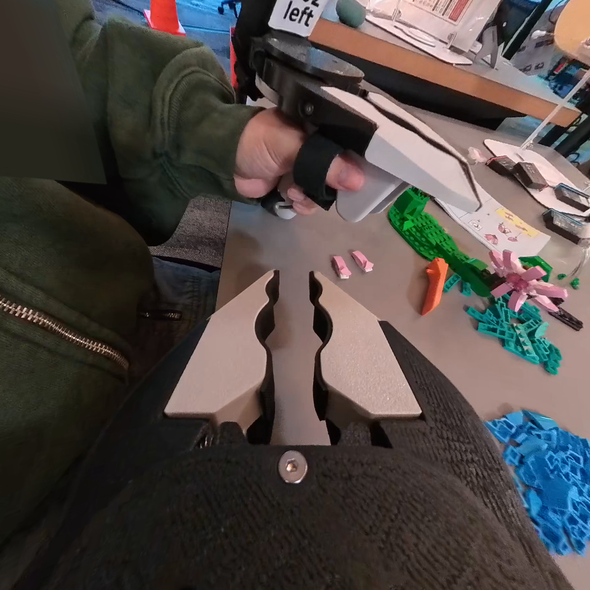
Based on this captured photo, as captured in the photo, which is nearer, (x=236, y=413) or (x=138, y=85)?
(x=236, y=413)

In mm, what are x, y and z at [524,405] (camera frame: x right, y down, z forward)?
(182, 88, 196)

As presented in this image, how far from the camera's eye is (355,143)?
12.7 cm

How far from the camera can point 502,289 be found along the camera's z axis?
0.22 meters

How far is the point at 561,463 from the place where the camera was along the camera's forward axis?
166 mm

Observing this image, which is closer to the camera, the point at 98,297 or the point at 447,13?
the point at 98,297

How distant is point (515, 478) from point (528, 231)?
0.34 m

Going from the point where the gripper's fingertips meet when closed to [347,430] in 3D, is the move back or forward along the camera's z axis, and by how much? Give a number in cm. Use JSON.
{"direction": "back", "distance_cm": 9.4}

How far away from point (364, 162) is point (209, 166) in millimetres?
111

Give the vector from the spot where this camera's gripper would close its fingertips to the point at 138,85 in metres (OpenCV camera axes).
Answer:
(-0.106, -0.129, 0.015)

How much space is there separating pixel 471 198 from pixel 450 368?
0.14 m

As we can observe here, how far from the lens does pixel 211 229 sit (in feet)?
3.68

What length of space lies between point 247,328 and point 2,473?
0.12m

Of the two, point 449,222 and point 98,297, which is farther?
point 449,222

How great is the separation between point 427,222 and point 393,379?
0.26 metres

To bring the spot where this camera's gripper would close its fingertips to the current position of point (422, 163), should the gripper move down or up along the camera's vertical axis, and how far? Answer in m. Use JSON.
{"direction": "up", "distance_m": 0.051}

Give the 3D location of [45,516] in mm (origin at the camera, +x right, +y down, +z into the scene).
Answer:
(-155, 137, 154)

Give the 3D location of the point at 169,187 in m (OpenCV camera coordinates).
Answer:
(-0.106, -0.091, 0.210)

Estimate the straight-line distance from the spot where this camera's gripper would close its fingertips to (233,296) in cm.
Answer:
5.9

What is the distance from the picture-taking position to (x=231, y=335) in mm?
89

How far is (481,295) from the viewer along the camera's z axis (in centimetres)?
25.1

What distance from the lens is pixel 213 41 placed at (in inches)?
92.23

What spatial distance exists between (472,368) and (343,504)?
21.0 centimetres

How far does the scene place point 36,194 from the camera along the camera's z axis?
119 mm

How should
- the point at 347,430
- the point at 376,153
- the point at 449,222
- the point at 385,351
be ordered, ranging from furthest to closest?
the point at 449,222 > the point at 376,153 > the point at 385,351 > the point at 347,430

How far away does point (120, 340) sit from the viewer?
165mm

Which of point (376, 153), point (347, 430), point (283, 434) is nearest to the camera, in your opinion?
point (347, 430)
